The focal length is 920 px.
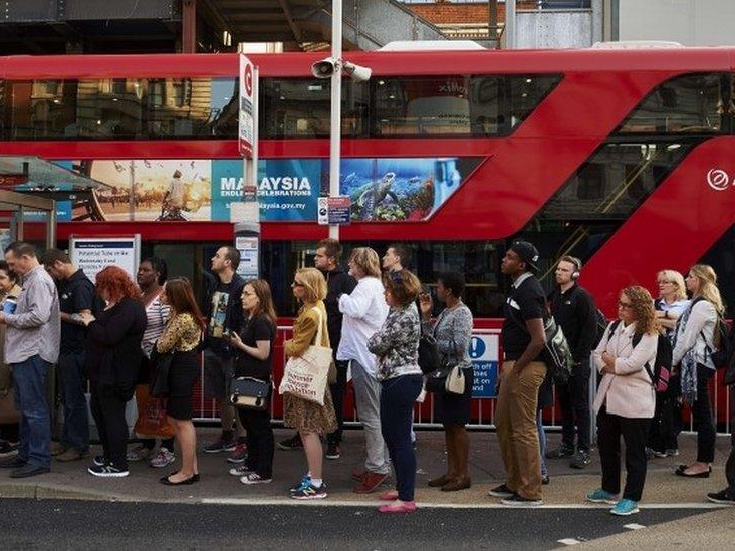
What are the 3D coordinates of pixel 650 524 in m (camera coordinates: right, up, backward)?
(1.99, -1.76, -6.55)

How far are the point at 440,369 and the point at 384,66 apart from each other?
15.0ft

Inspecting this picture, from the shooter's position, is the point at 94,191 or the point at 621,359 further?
the point at 94,191

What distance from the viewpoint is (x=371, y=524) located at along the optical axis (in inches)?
255

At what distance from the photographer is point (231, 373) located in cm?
856

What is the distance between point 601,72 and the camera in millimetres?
10291

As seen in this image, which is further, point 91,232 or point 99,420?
point 91,232

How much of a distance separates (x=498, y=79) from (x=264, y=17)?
8.95m

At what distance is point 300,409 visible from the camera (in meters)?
7.14

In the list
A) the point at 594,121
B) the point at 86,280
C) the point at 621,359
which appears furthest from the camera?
the point at 594,121

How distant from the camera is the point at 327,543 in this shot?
19.8ft

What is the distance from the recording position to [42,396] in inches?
302

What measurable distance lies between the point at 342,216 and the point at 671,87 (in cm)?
393

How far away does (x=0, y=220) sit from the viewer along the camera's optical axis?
33.6 ft

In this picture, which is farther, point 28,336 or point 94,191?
point 94,191

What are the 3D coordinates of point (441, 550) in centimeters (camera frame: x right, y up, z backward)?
(47, -176, -591)

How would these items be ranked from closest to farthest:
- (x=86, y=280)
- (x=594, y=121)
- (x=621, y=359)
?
(x=621, y=359) < (x=86, y=280) < (x=594, y=121)

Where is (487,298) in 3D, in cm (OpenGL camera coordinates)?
(133, -26, -1029)

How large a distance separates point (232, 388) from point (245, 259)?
2.21 meters

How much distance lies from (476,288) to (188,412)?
13.4 ft

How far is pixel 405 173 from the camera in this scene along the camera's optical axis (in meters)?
10.2

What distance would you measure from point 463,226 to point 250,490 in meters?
4.16

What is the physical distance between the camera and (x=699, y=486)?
7.66m
